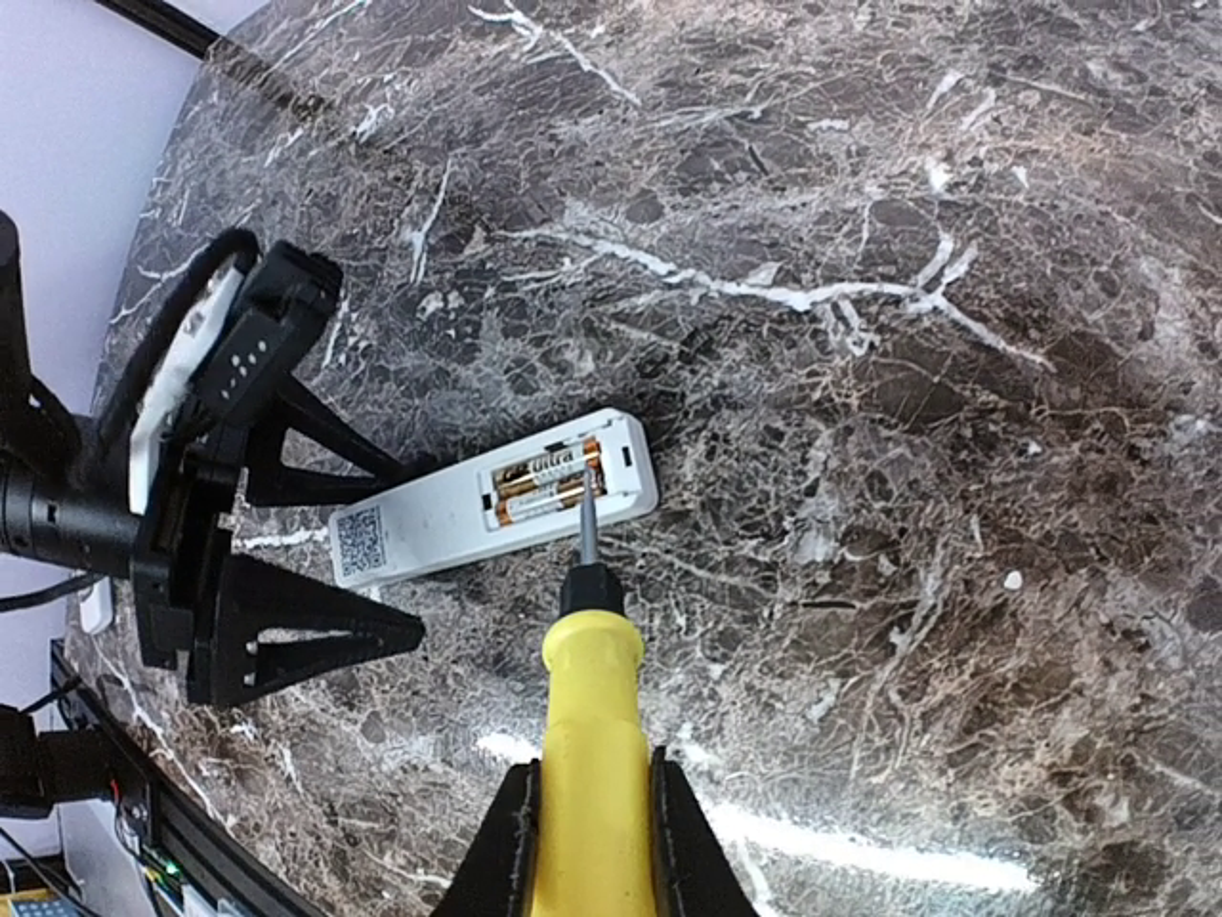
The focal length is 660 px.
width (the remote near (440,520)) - 37 millimetres.
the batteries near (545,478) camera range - 229 millimetres.
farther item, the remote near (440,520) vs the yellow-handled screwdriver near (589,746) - The remote.
